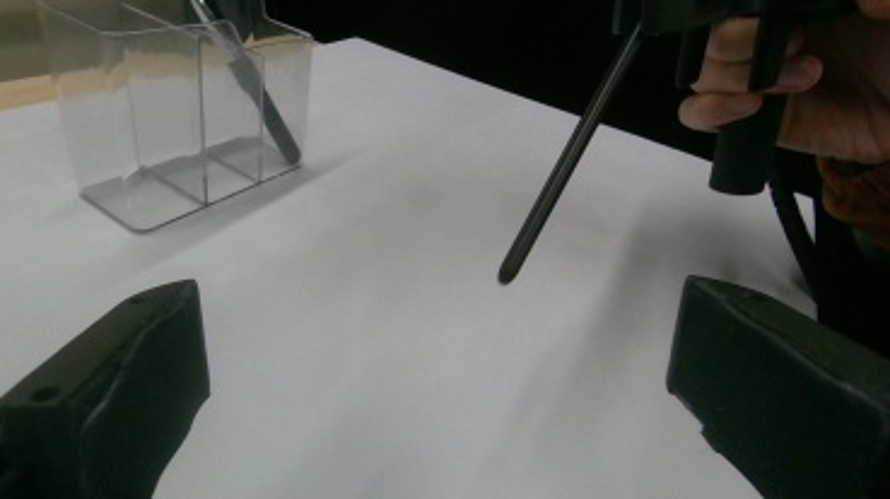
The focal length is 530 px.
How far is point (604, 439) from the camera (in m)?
0.214
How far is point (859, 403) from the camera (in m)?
0.061
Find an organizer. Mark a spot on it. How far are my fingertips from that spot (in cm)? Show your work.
Where the fingertips would meet: at (431, 302), depth ≈ 11.4 cm
Organizer: at (182, 87), depth ≈ 24.7 cm
Ahead = object depth − fingertip depth = 24.7 − 11.4 = 13.3 cm
Right of the fingertips ≈ -10.7 cm
Down from the fingertips ≈ -9.3 cm
Total distance = √(ahead² + right² + down²) = √(13.3² + (-10.7)² + (-9.3)²) = 19.4 cm
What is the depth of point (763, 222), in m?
0.399
